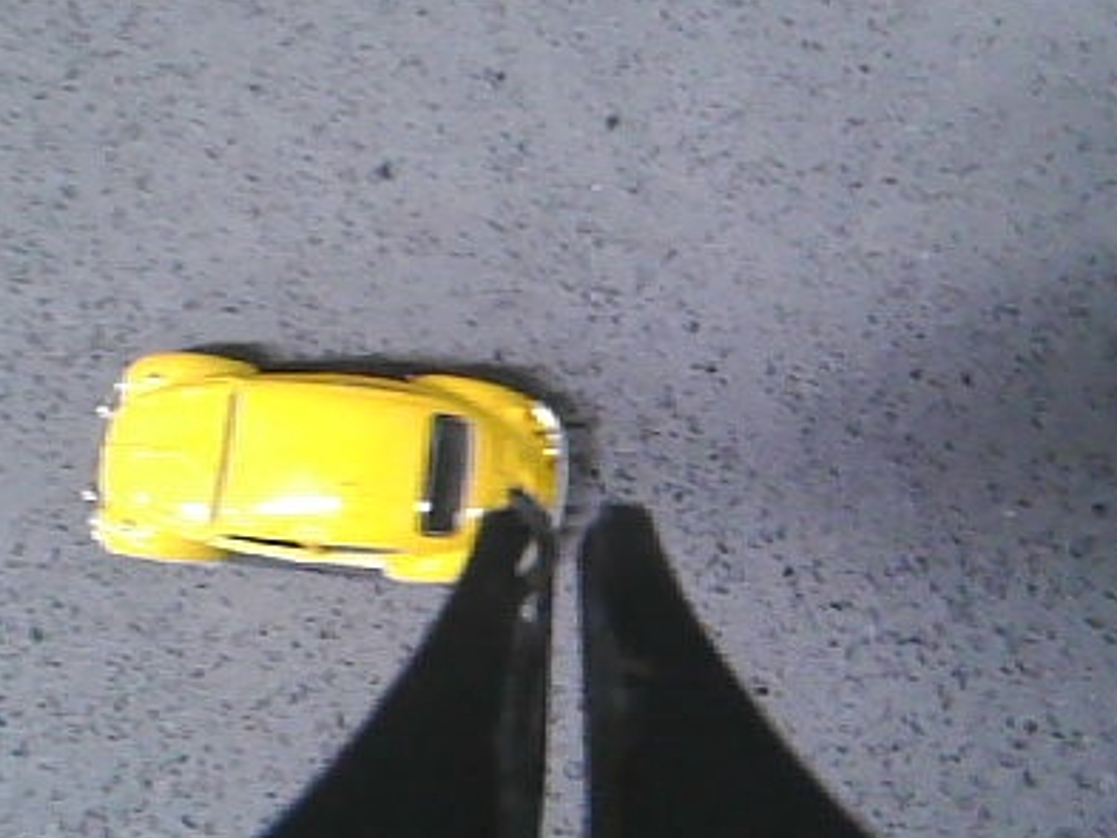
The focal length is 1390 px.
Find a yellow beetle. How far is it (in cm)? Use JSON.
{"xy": [333, 470], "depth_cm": 31.0}
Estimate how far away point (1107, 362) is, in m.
0.32
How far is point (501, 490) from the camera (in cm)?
30.5
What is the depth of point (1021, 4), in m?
0.35
